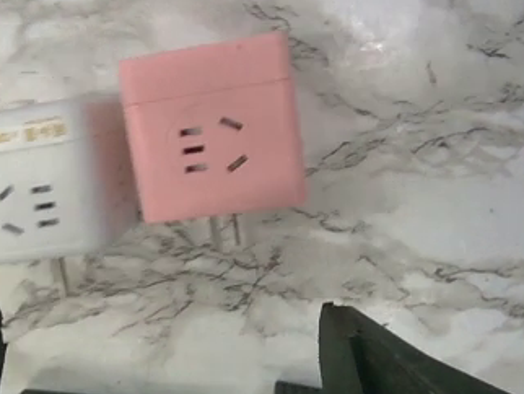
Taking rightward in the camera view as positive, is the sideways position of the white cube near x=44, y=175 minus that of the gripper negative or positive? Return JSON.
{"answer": "negative"}
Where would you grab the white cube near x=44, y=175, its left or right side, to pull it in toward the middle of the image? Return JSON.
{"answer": "right"}
